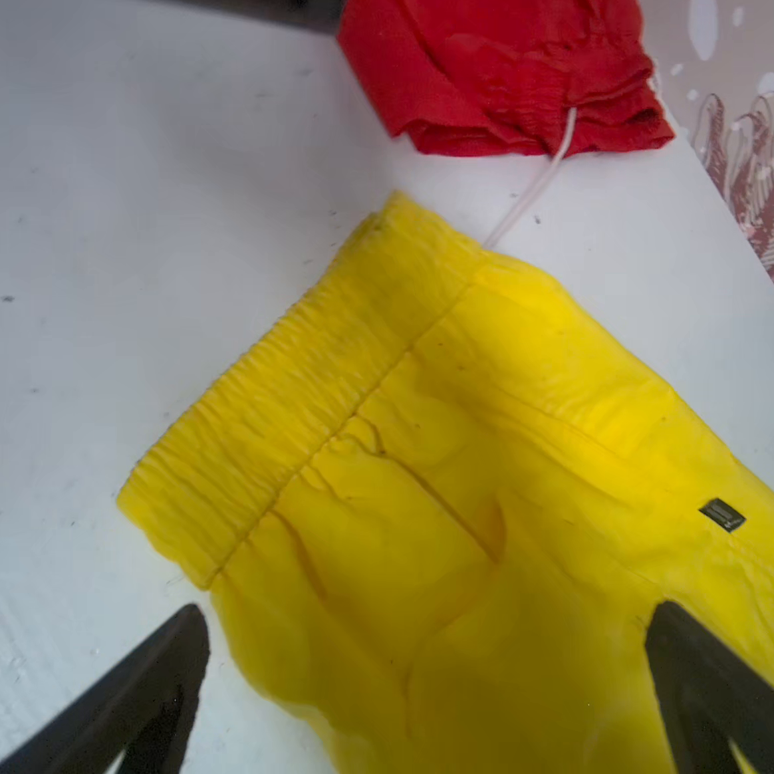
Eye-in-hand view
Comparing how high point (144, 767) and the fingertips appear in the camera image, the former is lower.
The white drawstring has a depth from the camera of 13.5 in.
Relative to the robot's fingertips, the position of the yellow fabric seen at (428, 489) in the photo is higher.
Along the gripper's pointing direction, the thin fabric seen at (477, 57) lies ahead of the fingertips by 11.3 in.
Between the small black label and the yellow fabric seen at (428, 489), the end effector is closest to the yellow fabric.
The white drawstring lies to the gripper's right.
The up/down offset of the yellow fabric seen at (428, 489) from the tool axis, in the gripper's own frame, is 1.9 in down.
